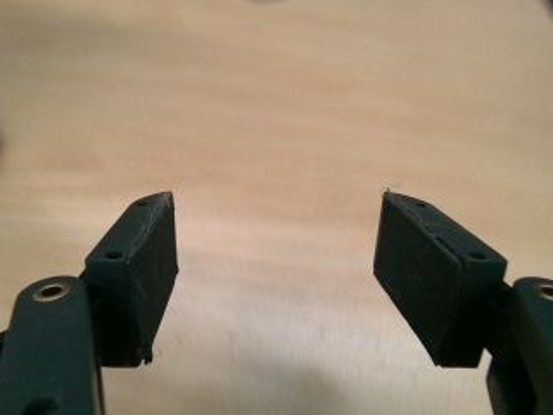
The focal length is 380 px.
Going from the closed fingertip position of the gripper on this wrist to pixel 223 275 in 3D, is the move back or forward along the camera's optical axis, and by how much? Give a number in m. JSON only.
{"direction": "forward", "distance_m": 0.038}

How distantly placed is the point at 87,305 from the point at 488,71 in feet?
0.971

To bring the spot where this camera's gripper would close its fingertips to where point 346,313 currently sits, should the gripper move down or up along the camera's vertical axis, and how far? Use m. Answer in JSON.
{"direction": "down", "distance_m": 0.034}

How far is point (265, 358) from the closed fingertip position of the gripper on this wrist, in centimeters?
5.1

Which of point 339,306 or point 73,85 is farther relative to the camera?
point 73,85

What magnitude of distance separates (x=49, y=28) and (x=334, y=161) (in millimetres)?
240

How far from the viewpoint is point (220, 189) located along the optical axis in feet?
0.591

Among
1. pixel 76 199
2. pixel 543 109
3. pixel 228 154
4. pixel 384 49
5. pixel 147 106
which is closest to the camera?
pixel 76 199

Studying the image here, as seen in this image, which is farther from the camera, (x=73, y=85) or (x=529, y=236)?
(x=73, y=85)

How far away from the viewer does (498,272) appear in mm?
72

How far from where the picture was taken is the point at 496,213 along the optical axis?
18.6 centimetres

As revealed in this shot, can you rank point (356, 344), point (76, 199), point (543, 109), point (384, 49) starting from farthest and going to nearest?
1. point (384, 49)
2. point (543, 109)
3. point (76, 199)
4. point (356, 344)

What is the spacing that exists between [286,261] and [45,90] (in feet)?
0.607

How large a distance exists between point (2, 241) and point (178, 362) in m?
0.095

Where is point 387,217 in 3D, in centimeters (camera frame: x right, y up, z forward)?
(2.9, -0.2, 9.9)

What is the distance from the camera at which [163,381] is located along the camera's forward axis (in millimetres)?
124

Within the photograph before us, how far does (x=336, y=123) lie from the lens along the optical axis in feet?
0.720

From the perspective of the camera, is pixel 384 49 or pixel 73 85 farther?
pixel 384 49

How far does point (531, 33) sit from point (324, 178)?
252 mm

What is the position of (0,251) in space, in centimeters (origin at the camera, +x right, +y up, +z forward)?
(-11.6, -1.9, 14.9)

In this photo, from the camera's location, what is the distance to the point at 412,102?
0.783 feet

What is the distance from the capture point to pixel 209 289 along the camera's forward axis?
0.147 m

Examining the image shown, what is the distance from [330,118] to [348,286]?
0.355 feet

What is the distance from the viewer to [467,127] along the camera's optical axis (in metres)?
0.228

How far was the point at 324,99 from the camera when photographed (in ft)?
0.769

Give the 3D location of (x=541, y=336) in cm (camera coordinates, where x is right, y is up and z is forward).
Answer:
(3.9, -1.9, 5.8)

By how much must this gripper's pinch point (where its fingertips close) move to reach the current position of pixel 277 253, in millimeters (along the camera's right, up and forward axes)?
(0, -13, 48)
